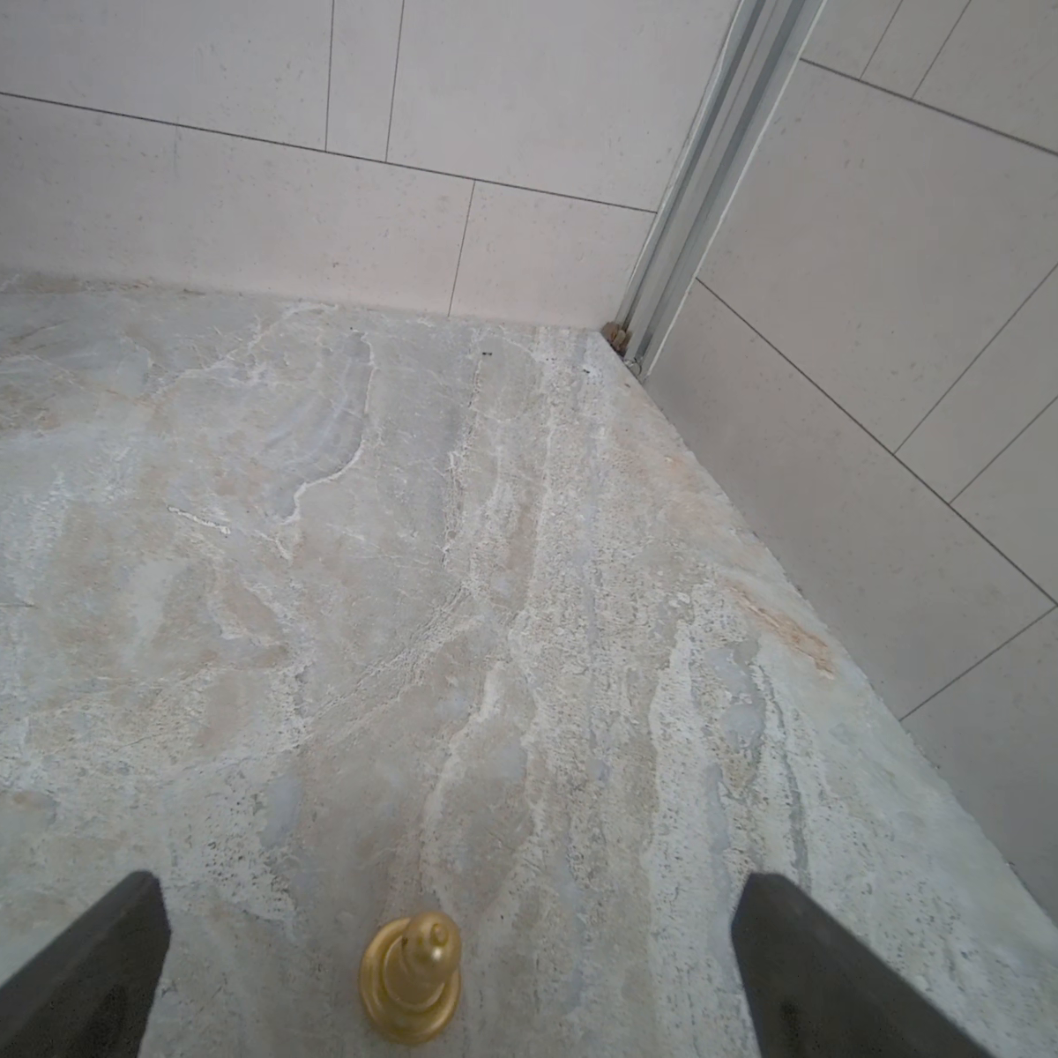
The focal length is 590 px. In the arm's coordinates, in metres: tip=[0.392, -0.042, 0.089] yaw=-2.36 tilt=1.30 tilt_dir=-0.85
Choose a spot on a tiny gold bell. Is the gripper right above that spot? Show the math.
Tiny gold bell: pixel (412, 960)
Going straight down, the gripper lands at: (395, 1015)
Offset right in the picture ≈ 0.001 m
Offset up in the picture ≈ 0.007 m
Picture right, in the arm's axes = (cos(yaw), sin(yaw)) = (cos(-2.36), sin(-2.36)) = (-0.710, -0.704)
Picture up, in the arm's axes = (-sin(yaw), cos(yaw)) = (0.704, -0.710)
Move = offset right * picture right + offset up * picture up = 0.001 * (-0.710, -0.704) + 0.007 * (0.704, -0.710) = (0.004, -0.006) m
Goal = tip + move = (0.392, -0.042) + (0.004, -0.006) = (0.396, -0.048) m
Distance to move = sqrt(0.004^2 + (-0.006)^2) = 0.007 m
Lined up (within 0.02 m)? 0.007 < 0.02, so yes
